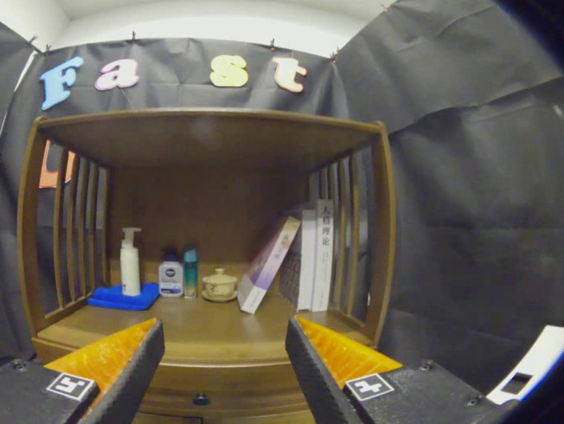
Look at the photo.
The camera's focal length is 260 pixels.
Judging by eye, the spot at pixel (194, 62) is 43 in from the camera.
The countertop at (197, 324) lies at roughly 16 in from the camera.
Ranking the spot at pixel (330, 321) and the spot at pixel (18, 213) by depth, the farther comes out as the spot at pixel (330, 321).
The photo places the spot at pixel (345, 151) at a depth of 19 in.
